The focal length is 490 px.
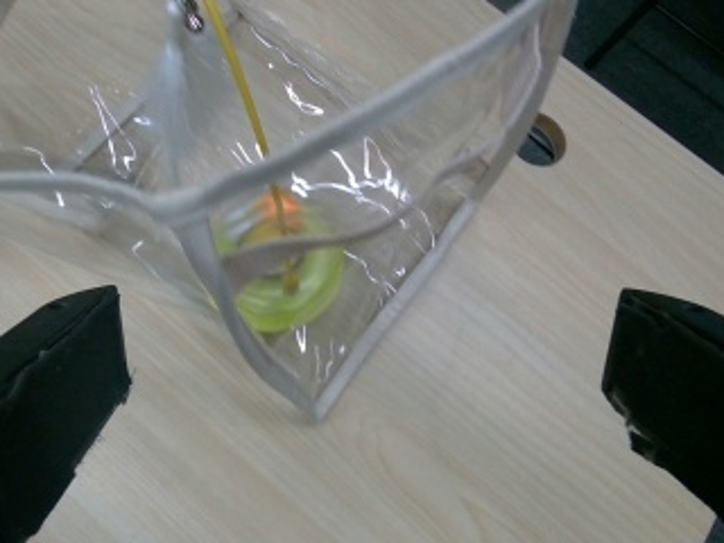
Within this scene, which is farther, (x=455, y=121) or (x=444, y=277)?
(x=455, y=121)

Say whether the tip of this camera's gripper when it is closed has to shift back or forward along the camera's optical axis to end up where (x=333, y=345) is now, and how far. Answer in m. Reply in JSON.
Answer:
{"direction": "forward", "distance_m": 0.218}

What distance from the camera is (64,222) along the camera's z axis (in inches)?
12.60

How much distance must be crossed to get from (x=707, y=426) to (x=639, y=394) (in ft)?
0.039

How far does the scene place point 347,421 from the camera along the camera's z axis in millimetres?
322

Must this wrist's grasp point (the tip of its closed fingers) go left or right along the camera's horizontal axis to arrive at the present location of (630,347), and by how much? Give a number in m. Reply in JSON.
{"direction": "right", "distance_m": 0.046}

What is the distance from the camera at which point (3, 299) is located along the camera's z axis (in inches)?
11.91

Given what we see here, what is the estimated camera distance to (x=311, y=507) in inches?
11.96

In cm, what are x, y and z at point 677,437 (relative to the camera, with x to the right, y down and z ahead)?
(4.8, 2.5, 7.9)

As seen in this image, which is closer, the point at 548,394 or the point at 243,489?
the point at 243,489

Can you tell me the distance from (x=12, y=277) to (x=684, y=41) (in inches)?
61.73

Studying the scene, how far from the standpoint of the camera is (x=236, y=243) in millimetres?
336

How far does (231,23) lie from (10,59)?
16.9cm

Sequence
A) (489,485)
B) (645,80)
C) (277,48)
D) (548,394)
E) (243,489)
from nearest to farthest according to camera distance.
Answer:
(243,489), (489,485), (548,394), (277,48), (645,80)

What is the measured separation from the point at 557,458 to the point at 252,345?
9.55 inches

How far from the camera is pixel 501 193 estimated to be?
389mm

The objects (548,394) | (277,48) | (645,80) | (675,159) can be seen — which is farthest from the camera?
(645,80)

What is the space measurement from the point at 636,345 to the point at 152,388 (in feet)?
0.950

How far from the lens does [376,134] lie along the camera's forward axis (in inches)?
14.88

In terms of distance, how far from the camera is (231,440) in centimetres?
30.5

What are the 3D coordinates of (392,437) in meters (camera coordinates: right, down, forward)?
(0.019, 0.109, 0.325)

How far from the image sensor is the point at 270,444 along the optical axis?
0.309 meters

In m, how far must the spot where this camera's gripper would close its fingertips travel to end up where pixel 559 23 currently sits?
0.173

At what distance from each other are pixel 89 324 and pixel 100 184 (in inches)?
11.66

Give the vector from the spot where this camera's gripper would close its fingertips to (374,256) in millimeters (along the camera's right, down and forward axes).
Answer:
(9, -17, 238)

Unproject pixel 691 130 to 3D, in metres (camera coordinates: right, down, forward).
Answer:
(0.787, -0.340, 1.249)

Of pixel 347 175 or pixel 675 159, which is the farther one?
pixel 675 159
